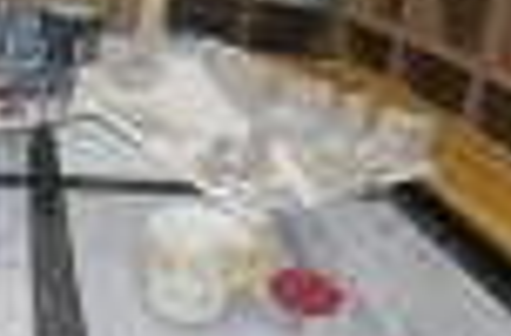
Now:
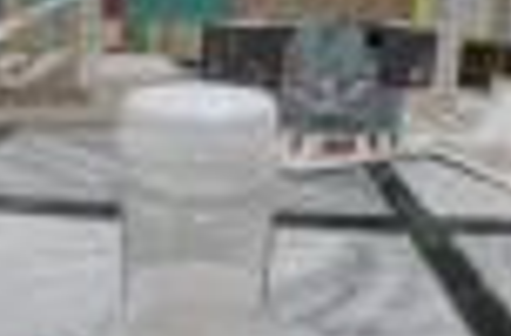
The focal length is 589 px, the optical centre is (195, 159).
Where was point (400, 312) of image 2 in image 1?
out of view
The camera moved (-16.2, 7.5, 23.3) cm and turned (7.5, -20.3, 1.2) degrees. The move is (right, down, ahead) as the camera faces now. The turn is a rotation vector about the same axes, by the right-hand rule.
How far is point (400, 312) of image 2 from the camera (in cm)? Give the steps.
Match in image 1: out of view, so can't triangulate
Estimated depth ≈ 43.4 cm
